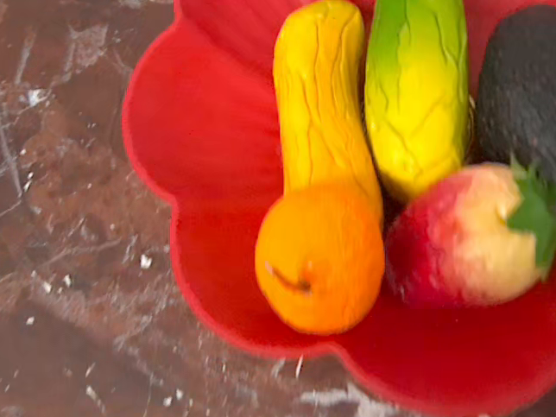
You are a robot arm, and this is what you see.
If a robot told to pick up whichever of the tangerine near (x=319, y=262) or the red-yellow apple near (x=467, y=236) is on the right grabbed the wrong one, which did it grab?
the tangerine
Of the tangerine near (x=319, y=262) or the dark avocado near (x=547, y=110), which one would someone be wrong to call the one on the left in this photo?
the dark avocado
If objects were handed over in order from the top of the image to the bottom, which of the dark avocado near (x=547, y=110) or the tangerine near (x=319, y=262) would be handed over last?
the tangerine
